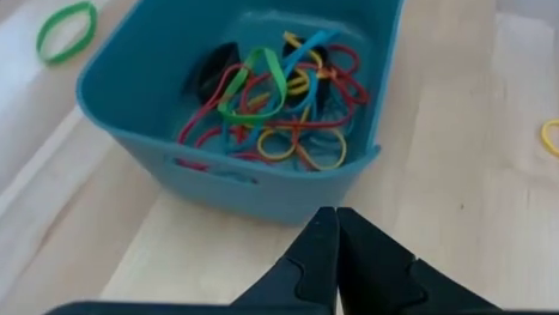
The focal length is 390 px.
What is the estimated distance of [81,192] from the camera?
9.52 inches

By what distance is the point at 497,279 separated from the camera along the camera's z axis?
0.207 m

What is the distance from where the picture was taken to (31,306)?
8.07 inches

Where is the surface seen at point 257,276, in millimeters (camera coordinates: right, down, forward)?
(-12, 64, 211)

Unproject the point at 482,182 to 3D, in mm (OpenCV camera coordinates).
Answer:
(128, 16, 240)

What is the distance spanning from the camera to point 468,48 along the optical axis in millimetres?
307

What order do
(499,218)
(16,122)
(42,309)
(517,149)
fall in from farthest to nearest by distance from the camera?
(16,122) → (517,149) → (499,218) → (42,309)

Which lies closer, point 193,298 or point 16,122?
point 193,298

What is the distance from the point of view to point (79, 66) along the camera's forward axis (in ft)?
0.994

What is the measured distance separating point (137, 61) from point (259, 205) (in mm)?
106

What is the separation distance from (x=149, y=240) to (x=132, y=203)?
0.028 metres

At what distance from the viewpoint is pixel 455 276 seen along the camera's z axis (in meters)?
0.209

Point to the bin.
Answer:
(159, 137)

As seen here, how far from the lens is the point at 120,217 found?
0.232 m

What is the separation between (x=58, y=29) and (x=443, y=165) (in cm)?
32.3

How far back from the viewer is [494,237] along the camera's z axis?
22.0 cm

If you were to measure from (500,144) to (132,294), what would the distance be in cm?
24.6

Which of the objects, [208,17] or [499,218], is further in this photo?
[208,17]
